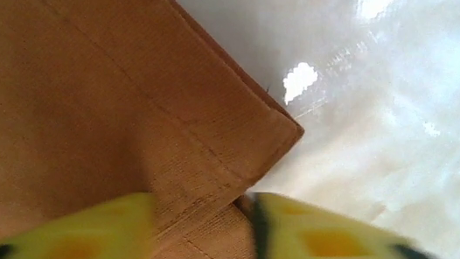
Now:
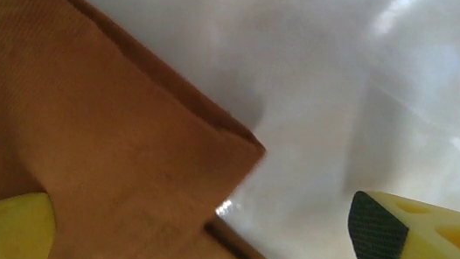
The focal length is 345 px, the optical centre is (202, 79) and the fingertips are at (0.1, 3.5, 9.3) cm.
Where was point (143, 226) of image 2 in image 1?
[177, 198]
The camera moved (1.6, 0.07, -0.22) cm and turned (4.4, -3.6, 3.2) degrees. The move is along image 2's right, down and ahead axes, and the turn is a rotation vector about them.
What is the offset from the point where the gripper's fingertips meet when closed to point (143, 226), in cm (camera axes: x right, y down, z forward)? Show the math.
Same point in image 1: (177, 198)
Lens distortion: small
Corrected for the turn = (177, 198) rotated by (-4.4, 3.6, -3.2) degrees = (206, 229)
Disparity in x = 206 - 143 = 63 px
Pixels from centre = 206 - 202 = 4 px
Depth = (focal length * move right - pixels from centre * move ahead) / disparity = (345 * 1.6 - 4 * (-0.22)) / 63 = (552 - (-0.88)) / 63 = 552.88 / 63 = 8.8 cm
Right of the camera = (x - centre x) * depth / focal length = (143 - 202) * 8.8 / 345 = -1.5 cm
Down from the camera = (y - centre y) * depth / focal length = (226 - 79) * 8.8 / 345 = 3.7 cm
Offset = (right, down, depth) - fingertips = (-1.5, 3.7, 8.8) - (0.1, 3.5, 9.3) = (-1.6, 0.2, -0.5) cm
Would the fingertips close on that exact spot? yes
